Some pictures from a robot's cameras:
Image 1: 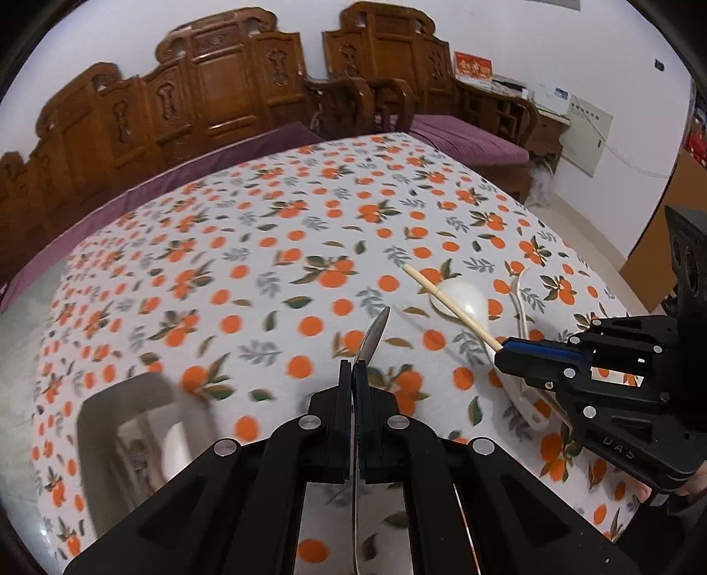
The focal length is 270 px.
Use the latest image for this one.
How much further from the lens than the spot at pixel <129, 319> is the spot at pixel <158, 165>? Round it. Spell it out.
Twenty-two inches.
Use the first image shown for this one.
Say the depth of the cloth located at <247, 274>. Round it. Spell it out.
Eleven inches.
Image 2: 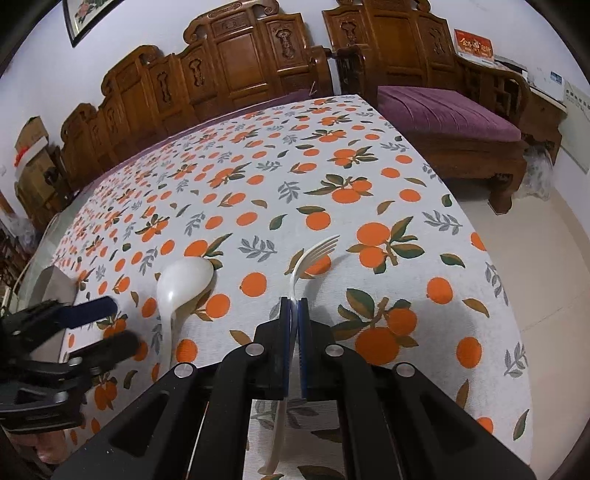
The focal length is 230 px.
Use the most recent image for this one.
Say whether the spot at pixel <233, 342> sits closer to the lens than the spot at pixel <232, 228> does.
Yes.
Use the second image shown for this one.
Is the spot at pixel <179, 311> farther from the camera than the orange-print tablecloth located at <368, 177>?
No.
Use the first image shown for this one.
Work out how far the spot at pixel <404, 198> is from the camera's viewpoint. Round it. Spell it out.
Fourteen inches.
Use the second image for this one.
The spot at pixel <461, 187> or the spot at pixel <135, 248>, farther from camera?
The spot at pixel <461, 187>.
